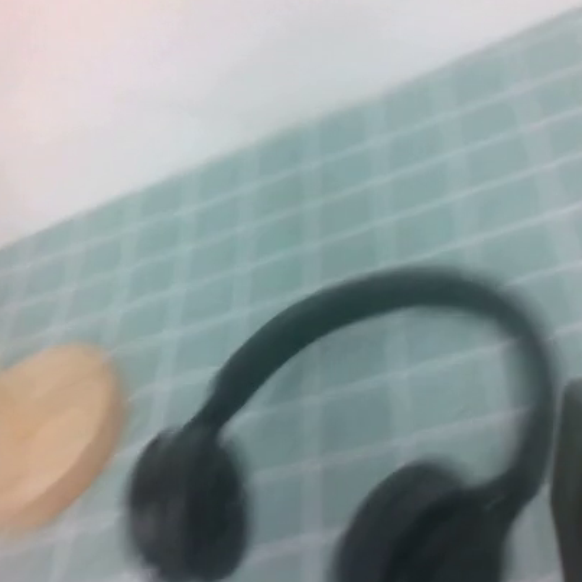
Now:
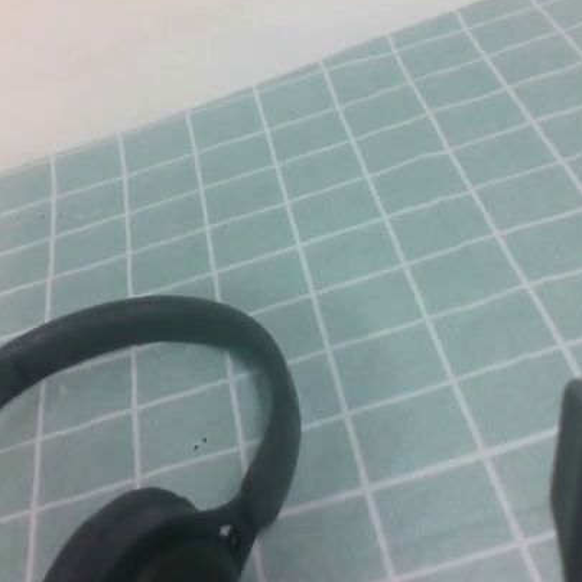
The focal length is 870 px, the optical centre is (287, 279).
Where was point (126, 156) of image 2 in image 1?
[369, 123]
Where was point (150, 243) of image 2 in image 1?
[400, 211]
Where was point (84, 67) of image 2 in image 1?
[330, 39]
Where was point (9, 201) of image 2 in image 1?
[263, 169]
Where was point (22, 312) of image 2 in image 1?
[286, 277]
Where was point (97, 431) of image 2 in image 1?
[366, 391]
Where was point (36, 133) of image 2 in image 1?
[285, 104]
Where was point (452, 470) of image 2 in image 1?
out of view
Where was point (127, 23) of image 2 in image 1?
out of view
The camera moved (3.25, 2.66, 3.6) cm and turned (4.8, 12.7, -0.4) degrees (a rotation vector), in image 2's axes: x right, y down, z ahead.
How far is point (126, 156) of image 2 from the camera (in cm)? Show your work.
In image 1: (369, 123)
Lens distortion: small
Corrected for the turn = (369, 123) rotated by (-4.8, -12.7, 0.4) degrees = (176, 197)
Disparity in x = 176 - 126 = 50 px
Pixels from centre = 176 - 287 = -111 px
Depth = (focal length * move right - pixels from centre * move ahead) / disparity = (870 * 3.25 - (-111) * 3.6) / 50 = (2827.5 - (-399.6)) / 50 = 3227.1 / 50 = 64.5 cm
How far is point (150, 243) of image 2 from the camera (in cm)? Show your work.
In image 1: (400, 211)
Lens distortion: small
Corrected for the turn = (400, 211) rotated by (-4.8, -12.7, 0.4) degrees = (206, 285)
Disparity in x = 206 - 150 = 56 px
Pixels from centre = 206 - 287 = -81 px
Depth = (focal length * move right - pixels from centre * move ahead) / disparity = (870 * 3.25 - (-81) * 3.6) / 56 = (2827.5 - (-291.6)) / 56 = 3119.1 / 56 = 55.7 cm
